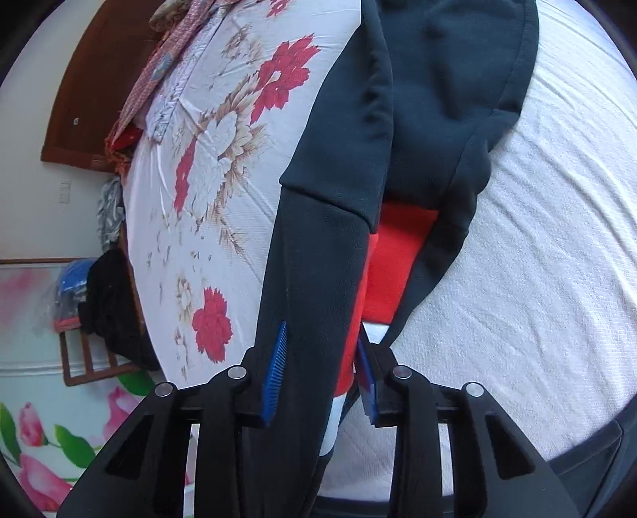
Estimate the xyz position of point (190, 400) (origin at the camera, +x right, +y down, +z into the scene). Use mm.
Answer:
(-43, 44, 65)

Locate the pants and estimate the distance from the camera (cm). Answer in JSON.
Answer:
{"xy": [319, 259], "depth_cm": 11.7}

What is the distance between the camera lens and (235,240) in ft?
0.749

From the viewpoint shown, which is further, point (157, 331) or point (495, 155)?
point (157, 331)

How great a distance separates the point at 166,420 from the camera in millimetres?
50

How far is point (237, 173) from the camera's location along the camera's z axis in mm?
229

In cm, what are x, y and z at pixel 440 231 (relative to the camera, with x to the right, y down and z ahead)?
(6.0, -1.7, 11.0)

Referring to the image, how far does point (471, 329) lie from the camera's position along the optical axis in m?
0.108

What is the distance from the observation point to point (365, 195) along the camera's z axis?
113 millimetres

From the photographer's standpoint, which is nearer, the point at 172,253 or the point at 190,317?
the point at 190,317

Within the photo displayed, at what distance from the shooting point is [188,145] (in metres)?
0.327

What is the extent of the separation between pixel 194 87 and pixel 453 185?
52.3 centimetres

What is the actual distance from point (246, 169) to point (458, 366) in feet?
0.775

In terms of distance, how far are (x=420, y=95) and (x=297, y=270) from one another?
0.126 metres

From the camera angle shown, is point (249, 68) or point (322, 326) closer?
point (322, 326)

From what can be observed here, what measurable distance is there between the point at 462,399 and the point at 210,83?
1.615 feet

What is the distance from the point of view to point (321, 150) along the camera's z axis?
129 millimetres

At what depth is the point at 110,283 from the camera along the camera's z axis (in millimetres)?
685
